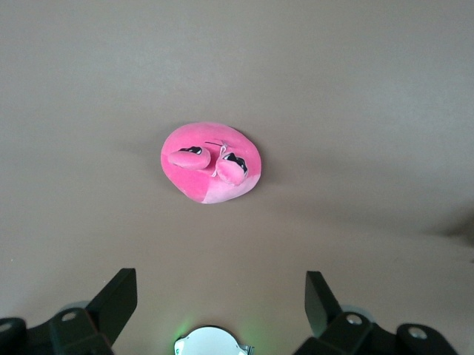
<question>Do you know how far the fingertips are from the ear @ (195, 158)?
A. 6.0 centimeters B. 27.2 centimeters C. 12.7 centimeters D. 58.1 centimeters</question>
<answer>B.</answer>
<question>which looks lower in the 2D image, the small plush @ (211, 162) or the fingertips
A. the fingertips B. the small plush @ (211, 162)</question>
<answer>A.</answer>
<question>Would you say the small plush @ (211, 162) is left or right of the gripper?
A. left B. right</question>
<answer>A.</answer>
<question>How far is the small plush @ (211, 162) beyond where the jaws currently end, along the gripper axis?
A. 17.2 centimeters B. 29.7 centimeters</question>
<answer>B.</answer>
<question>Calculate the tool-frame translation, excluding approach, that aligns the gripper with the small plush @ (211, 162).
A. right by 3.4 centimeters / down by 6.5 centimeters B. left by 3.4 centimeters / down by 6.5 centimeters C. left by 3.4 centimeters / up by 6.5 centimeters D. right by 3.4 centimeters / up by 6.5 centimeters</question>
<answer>C.</answer>
